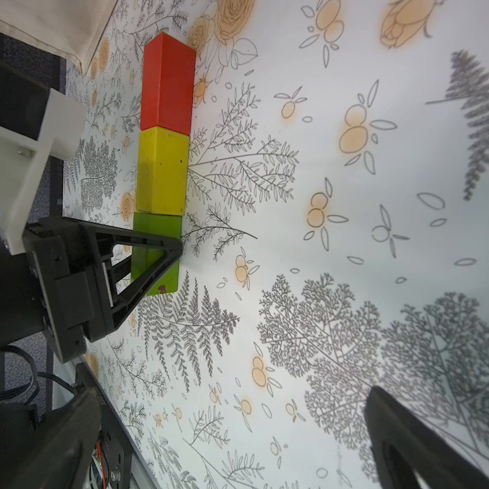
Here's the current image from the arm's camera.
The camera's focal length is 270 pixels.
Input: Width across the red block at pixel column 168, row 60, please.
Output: 3.9 centimetres
